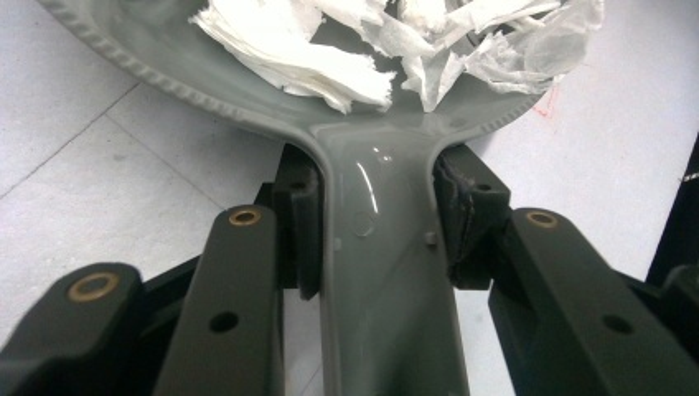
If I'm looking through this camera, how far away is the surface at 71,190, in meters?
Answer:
About 0.092 meters.
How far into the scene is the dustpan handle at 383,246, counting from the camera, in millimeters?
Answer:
The dustpan handle at 383,246 sits about 88 millimeters away.
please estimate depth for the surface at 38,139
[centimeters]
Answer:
9.1 centimeters or so.
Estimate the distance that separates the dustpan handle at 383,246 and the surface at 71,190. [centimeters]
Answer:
It comes to 8.1 centimeters.
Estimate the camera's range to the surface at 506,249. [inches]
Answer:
Looks like 3.1 inches.
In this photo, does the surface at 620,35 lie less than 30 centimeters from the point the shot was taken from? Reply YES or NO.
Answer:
YES
